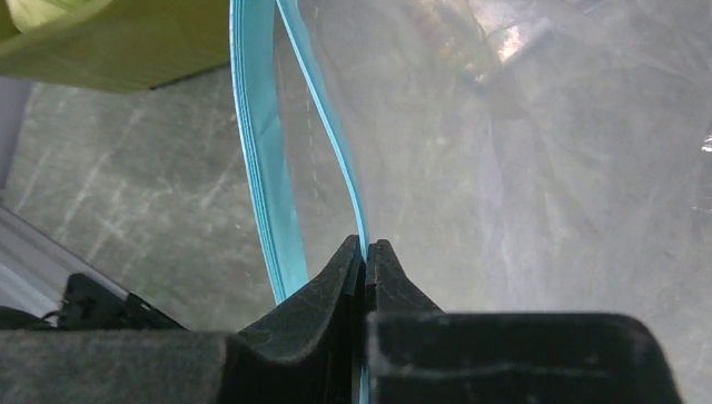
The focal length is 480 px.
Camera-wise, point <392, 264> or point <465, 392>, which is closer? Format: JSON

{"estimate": "point <465, 392>"}

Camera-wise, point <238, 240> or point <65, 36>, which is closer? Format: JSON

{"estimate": "point <65, 36>"}

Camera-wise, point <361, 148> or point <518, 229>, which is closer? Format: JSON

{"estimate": "point <518, 229>"}

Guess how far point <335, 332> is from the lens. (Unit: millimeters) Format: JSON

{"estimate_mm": 80}

